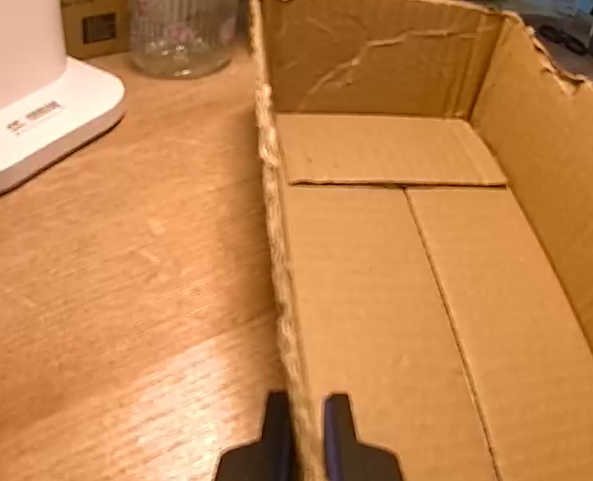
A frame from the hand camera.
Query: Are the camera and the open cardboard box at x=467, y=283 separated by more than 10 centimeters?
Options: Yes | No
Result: Yes
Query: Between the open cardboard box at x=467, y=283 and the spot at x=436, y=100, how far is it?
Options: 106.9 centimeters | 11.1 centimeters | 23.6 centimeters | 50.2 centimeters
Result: 11.1 centimeters
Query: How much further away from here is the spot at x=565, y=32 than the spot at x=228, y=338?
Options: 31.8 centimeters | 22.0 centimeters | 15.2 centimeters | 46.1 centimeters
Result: 31.8 centimeters
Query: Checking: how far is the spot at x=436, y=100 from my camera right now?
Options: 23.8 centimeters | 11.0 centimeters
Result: 23.8 centimeters
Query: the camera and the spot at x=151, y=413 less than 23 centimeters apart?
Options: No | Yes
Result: Yes
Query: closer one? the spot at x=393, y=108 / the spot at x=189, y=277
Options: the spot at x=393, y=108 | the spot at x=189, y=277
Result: the spot at x=189, y=277
